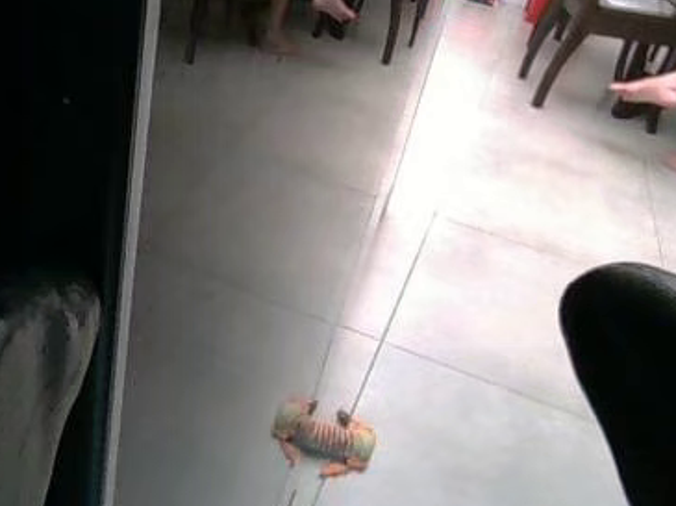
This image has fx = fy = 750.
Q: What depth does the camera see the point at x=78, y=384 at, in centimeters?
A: approx. 10.1 cm
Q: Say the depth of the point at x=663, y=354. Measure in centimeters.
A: approx. 8.4 cm
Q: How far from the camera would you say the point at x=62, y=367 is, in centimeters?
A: approx. 8.8 cm
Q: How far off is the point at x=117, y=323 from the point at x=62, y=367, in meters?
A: approx. 0.021 m
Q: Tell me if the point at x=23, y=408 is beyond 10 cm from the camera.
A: no
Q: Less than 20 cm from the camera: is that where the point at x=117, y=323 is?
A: yes
